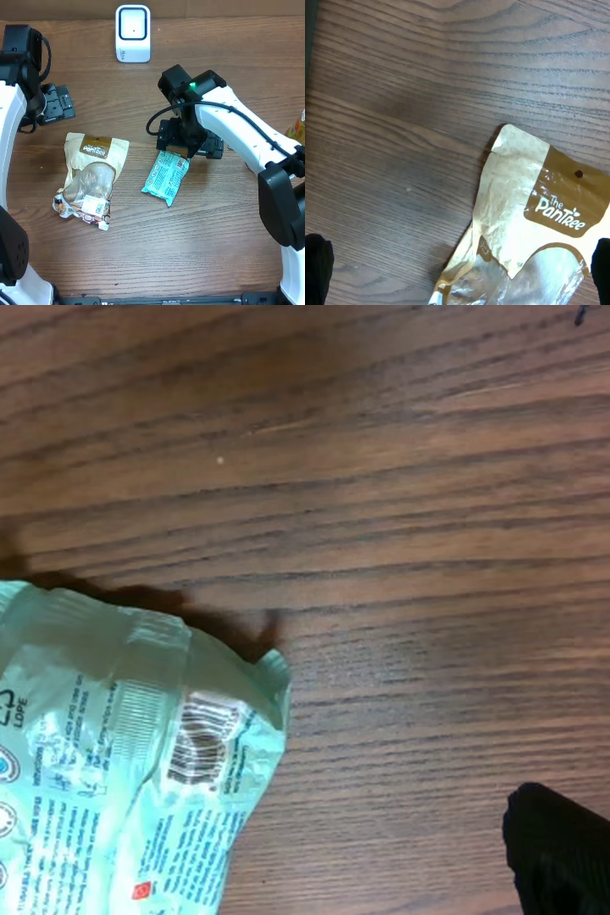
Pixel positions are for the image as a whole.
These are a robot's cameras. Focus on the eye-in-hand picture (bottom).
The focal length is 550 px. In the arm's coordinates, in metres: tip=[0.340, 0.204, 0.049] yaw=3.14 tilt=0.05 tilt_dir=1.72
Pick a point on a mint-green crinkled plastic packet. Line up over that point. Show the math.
Mint-green crinkled plastic packet: at (114, 771)
Where the gripper would land: (243, 672)
Gap right in the picture ≈ -0.032 m
Gap up in the picture ≈ -0.022 m
Picture right, in the arm's axes = (cos(yaw), sin(yaw)) = (cos(3.14), sin(3.14)) = (-1.000, 0.002)
Picture up, in the arm's axes = (-sin(yaw), cos(yaw)) = (-0.002, -1.000)
Move = gap right × picture right + gap up × picture up = -0.032 × (-1.000, 0.002) + (-0.022) × (-0.002, -1.000) = (0.032, 0.022) m
New position = tip + move = (0.340, 0.204) + (0.032, 0.022) = (0.372, 0.226) m
Distance to move = √(0.032² + 0.022²) = 0.039 m
Lined up before the move (within 0.02 m)? 0.039 ≥ 0.02, so no
